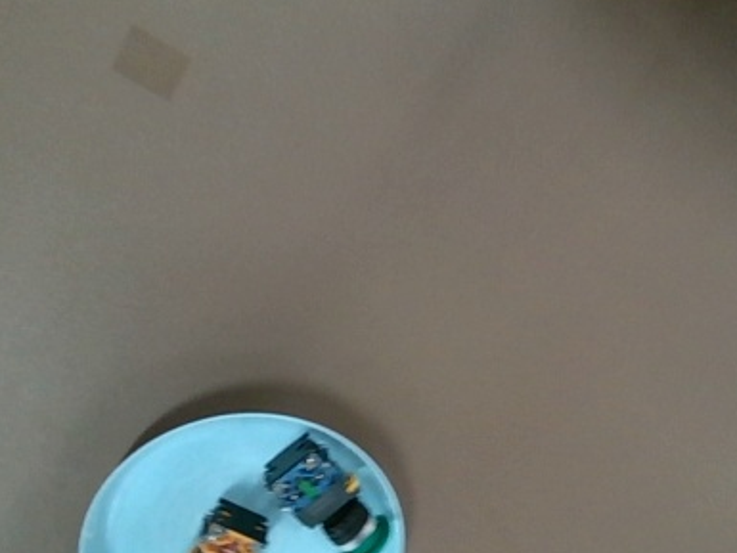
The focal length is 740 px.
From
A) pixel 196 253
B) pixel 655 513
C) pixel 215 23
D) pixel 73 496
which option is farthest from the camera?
pixel 655 513

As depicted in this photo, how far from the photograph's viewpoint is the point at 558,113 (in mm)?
409

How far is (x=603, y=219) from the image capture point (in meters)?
0.428

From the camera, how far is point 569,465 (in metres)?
0.469

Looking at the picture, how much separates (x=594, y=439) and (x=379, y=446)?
0.462 ft

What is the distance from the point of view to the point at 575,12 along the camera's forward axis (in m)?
0.396

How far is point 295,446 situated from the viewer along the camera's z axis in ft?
1.403

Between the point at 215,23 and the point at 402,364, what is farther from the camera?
the point at 402,364

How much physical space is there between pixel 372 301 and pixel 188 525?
6.87 inches

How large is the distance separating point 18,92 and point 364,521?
0.287 m

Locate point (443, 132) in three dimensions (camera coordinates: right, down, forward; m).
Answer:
(0.041, -0.077, 0.403)

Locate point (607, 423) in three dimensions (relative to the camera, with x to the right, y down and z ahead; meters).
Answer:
(0.155, 0.095, 0.465)

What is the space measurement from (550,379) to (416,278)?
11.0 cm

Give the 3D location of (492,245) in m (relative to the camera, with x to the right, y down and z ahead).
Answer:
(0.071, -0.017, 0.423)

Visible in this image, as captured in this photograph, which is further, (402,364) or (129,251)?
(402,364)

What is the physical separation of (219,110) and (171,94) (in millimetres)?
24

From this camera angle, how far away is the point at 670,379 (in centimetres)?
46.3

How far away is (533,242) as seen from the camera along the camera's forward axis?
0.426 meters

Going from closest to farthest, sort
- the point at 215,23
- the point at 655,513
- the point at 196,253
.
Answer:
1. the point at 215,23
2. the point at 196,253
3. the point at 655,513

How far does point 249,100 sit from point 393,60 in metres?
0.076

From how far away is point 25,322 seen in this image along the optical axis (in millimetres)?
399

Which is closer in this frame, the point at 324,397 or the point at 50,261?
the point at 50,261

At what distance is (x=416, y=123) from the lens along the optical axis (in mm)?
400
